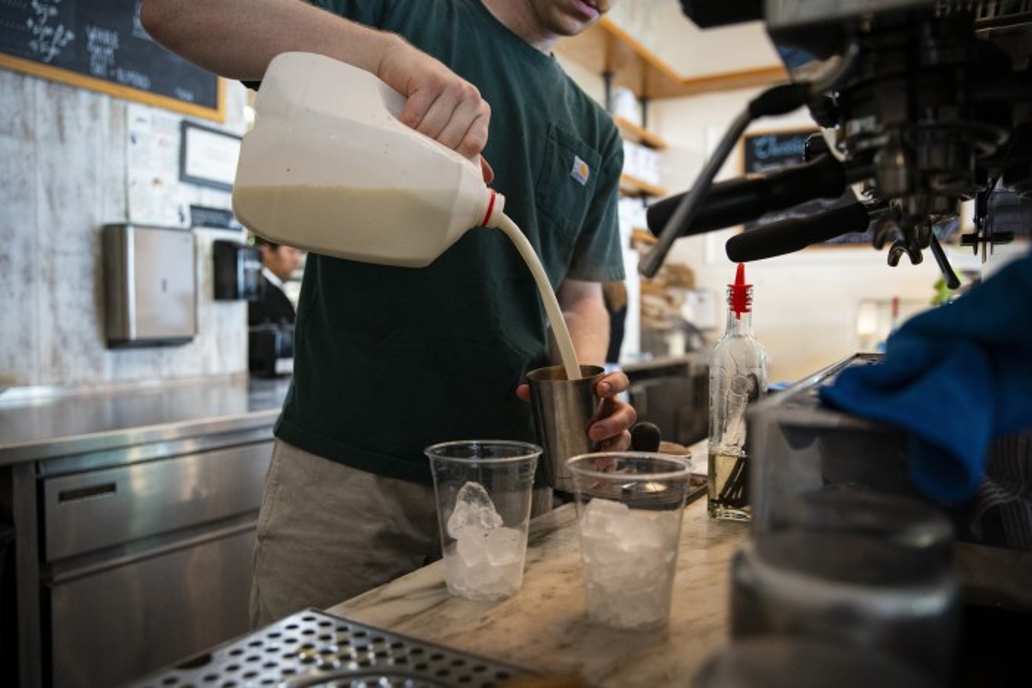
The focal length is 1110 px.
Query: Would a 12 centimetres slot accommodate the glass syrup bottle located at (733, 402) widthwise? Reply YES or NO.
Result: YES.
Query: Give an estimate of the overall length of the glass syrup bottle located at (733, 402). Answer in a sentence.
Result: Measured end to end, the glass syrup bottle located at (733, 402) is approximately 29.7 centimetres.
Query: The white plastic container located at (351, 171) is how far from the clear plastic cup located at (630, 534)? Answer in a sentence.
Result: The clear plastic cup located at (630, 534) and the white plastic container located at (351, 171) sit about 44.9 centimetres from each other.
